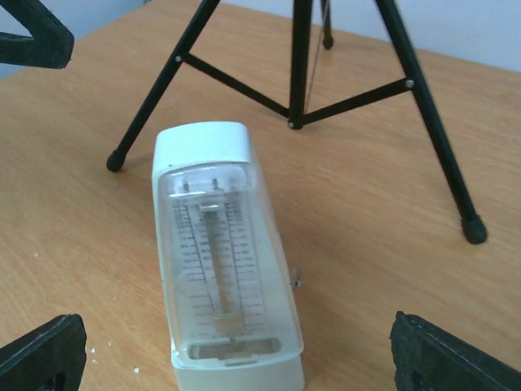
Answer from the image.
L/R of the music stand at <474, 230> w.r.t. gripper:
right
gripper centering move for the white metronome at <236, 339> (cm):
left by 0.1, then down by 8.7
the music stand at <474, 230> offset from fingertips along pointing direction (cm):
19.9
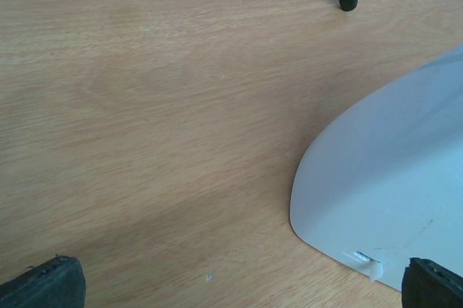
L/R of the white metronome w.r.t. gripper:
right
the white metronome offset from fingertips along pointing direction (cm):
6.2
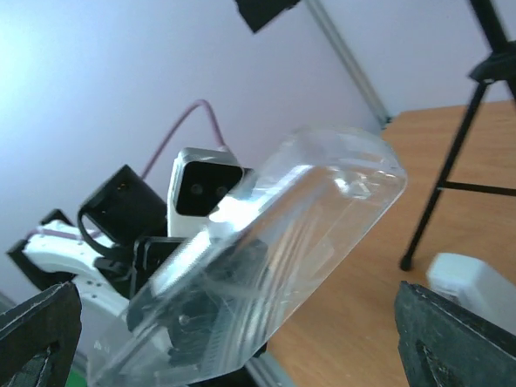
L/R of the tripod leg at <482, 87> w.r.t. gripper:
right
the tripod leg at <482, 87> offset from fingertips along pointing direction (cm):
32.1
